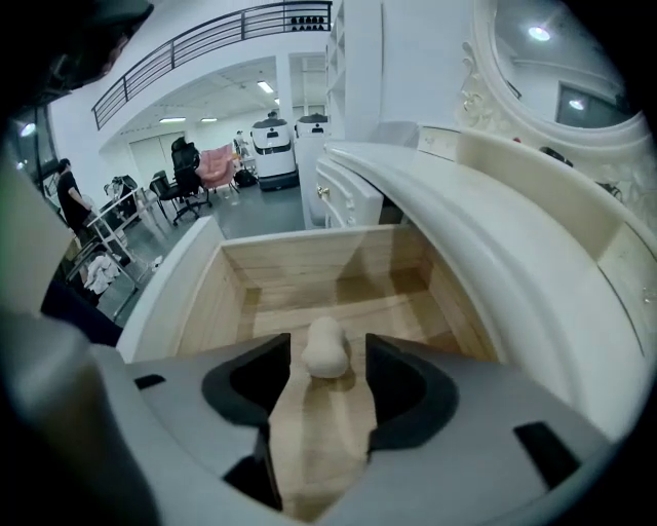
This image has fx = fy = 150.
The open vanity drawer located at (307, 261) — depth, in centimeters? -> Looks like 17.7 centimeters.
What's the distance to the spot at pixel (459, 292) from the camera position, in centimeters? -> It's roughly 14.0 centimeters from the lens.
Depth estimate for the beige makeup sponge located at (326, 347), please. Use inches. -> Looks like 4.5 inches.
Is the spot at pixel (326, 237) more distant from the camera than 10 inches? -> No
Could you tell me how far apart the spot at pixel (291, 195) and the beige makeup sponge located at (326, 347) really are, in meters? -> 2.301 meters
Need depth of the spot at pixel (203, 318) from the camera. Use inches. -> Depth: 4.3 inches.
